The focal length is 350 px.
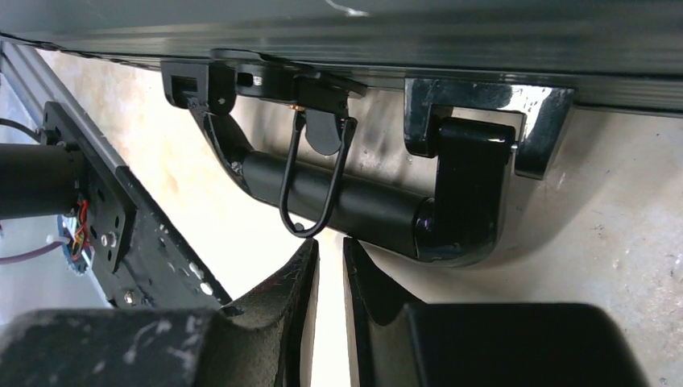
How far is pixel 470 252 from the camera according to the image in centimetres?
10.4

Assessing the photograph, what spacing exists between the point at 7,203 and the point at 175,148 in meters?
0.154

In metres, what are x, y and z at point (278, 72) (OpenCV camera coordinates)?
(-0.018, -0.036, 0.101)

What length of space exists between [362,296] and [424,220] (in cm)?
3.9

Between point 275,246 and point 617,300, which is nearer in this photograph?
point 617,300

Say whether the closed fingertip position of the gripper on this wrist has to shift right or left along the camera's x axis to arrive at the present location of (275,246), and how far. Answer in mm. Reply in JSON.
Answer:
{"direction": "left", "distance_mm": 32}

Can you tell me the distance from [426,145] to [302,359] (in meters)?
0.061

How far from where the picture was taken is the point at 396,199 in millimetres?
120

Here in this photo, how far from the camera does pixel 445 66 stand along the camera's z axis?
0.232ft

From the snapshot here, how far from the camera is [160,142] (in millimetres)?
248

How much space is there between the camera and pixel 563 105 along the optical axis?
0.068 m

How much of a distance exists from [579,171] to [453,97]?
0.055m

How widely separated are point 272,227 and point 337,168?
73mm

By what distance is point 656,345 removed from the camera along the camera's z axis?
0.097 metres

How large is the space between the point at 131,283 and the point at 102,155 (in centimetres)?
11.6

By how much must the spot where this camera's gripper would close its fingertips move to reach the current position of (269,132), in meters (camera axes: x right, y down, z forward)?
(-0.034, -0.053, 0.032)

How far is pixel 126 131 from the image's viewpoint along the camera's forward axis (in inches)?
10.96

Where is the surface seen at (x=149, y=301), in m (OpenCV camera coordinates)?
(-0.152, 0.084, 0.272)

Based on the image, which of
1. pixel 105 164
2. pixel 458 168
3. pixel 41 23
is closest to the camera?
pixel 458 168

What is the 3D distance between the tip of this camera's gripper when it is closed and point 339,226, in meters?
0.016

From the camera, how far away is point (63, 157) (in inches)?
11.75

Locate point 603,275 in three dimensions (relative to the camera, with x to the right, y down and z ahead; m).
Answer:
(0.078, 0.024, 0.103)

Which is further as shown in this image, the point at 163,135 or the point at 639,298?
the point at 163,135

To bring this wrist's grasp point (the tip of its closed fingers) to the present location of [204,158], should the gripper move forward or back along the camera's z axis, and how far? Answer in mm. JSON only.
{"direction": "forward", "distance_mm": 69}

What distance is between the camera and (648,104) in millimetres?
82

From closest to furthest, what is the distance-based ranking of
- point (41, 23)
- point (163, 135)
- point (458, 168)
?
1. point (458, 168)
2. point (41, 23)
3. point (163, 135)
